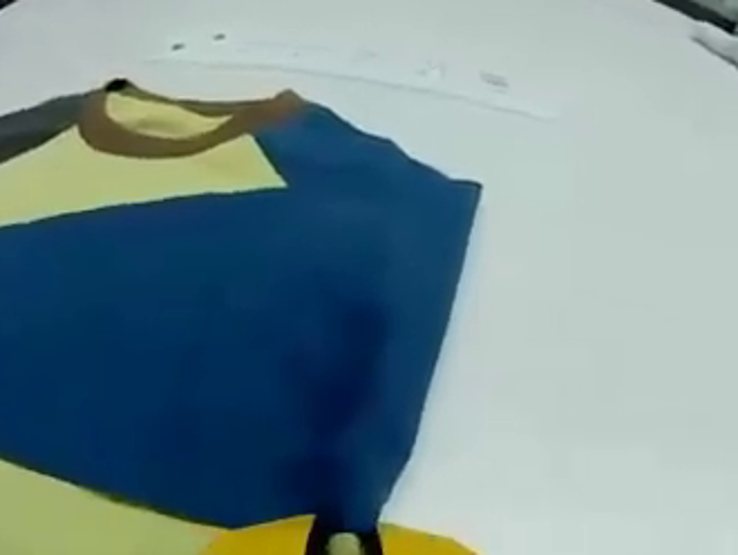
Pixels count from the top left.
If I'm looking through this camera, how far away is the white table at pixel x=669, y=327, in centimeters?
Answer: 16.9 centimeters
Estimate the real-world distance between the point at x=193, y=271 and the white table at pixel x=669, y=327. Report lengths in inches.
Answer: 7.4 inches
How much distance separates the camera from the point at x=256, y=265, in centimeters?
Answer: 15.4 centimeters
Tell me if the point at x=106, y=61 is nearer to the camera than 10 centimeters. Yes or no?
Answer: no
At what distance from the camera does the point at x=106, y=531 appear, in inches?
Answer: 4.1 inches
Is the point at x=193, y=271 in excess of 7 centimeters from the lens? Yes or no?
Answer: yes
